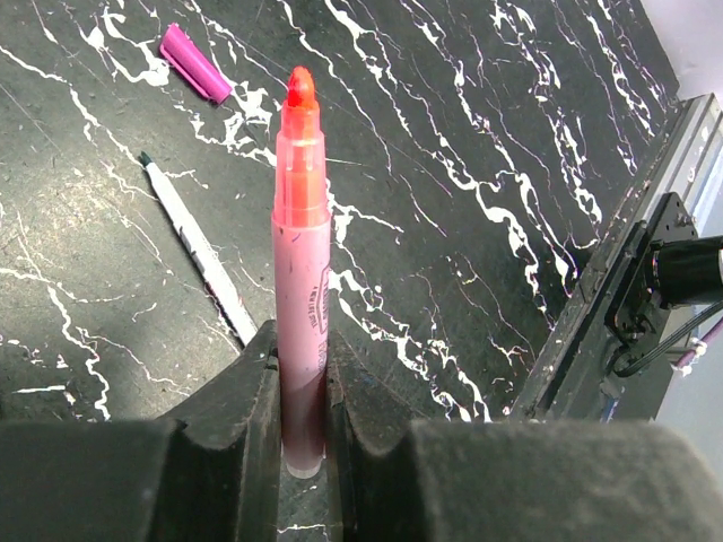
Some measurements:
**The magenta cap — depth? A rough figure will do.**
~24 centimetres

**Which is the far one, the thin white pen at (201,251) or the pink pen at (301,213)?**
The thin white pen

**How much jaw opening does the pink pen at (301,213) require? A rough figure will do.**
~1 centimetre

